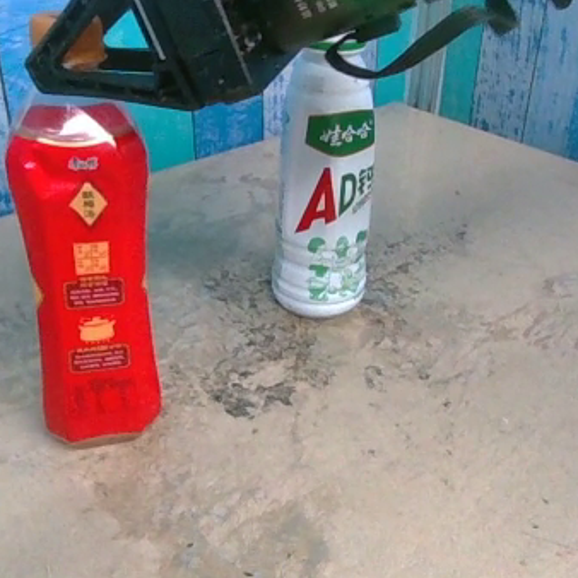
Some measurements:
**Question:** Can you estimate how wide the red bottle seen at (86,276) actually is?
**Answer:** 2.0 in

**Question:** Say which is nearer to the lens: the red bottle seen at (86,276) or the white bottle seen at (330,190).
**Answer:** the red bottle

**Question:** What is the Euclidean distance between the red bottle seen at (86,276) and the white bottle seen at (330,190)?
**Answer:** 6.6 in

